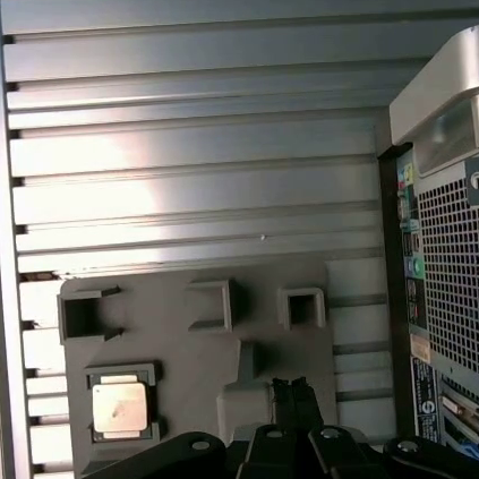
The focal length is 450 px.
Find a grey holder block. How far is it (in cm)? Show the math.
Position in the image: (300, 306)
Opposite edges: (279, 310), (324, 307)
Apparent span = √((324 − 279)² + (310 − 307)²) = 45 px
Real span ≈ 3.3 cm
Depth = focal length × real span / apparent span = 450 × 3.3 / 45 = 33.0 cm
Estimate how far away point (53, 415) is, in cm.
37.0
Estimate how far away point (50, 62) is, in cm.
37.3
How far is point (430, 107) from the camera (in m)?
0.25
